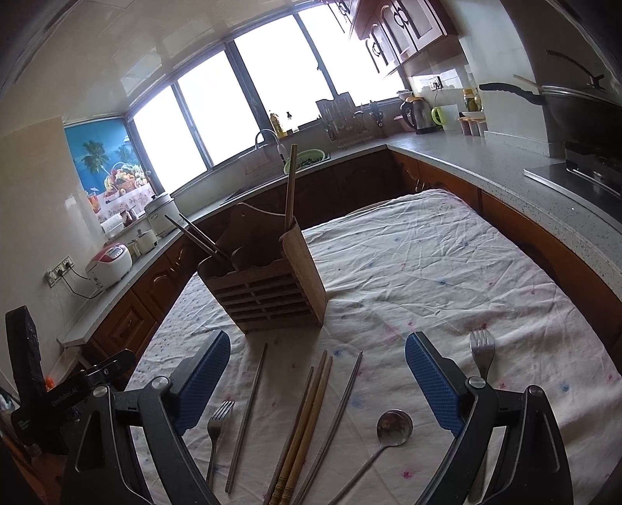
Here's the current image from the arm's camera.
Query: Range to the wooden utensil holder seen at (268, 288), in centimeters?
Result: roughly 30.6 cm
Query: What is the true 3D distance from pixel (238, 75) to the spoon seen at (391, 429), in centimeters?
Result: roughly 243.5 cm
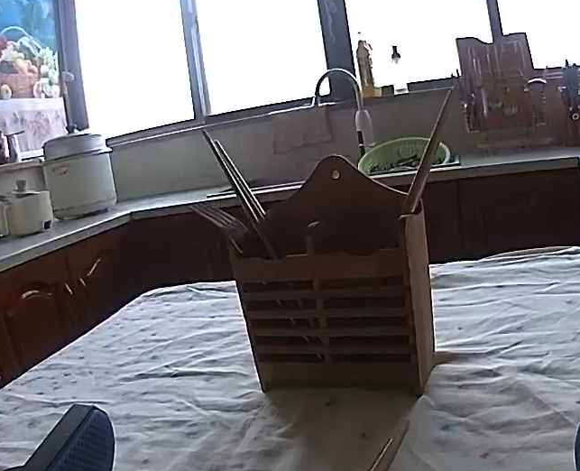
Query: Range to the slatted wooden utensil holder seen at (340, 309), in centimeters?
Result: roughly 42.1 cm
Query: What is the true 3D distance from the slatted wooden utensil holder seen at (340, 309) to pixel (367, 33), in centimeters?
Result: roughly 203.0 cm
